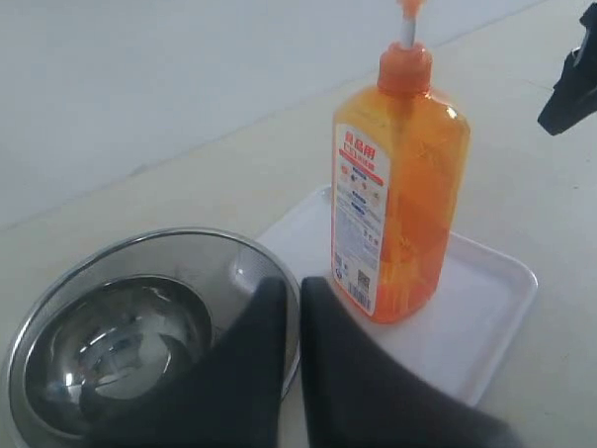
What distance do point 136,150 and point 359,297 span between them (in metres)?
0.359

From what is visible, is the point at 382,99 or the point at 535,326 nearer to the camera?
the point at 382,99

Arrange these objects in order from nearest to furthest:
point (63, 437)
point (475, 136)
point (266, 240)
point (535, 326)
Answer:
1. point (63, 437)
2. point (535, 326)
3. point (266, 240)
4. point (475, 136)

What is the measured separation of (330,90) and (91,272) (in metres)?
0.507

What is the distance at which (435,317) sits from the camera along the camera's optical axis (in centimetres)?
46.0

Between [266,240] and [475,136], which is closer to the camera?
[266,240]

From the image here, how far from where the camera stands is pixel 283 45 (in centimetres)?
67.7

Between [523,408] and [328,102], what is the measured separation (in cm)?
52.0

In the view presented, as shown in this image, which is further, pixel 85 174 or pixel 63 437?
pixel 85 174

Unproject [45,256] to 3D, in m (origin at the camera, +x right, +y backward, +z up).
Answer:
(-0.282, -0.550, -0.036)

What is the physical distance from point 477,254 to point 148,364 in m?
0.338

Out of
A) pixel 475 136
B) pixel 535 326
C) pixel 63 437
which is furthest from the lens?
pixel 475 136

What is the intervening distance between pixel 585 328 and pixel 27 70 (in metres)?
0.596

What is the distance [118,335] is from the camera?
15.94 inches

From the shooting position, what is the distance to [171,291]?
413mm

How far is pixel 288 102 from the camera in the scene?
745mm

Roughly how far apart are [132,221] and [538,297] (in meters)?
0.448

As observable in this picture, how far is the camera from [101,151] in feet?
1.978

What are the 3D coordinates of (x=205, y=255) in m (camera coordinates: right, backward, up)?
(-0.088, -0.459, -0.030)

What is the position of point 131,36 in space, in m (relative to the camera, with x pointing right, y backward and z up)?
(-0.189, -0.545, 0.213)

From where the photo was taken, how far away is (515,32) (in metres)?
0.922

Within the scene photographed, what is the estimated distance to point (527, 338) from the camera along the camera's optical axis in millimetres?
439

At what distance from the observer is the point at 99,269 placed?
42.0cm
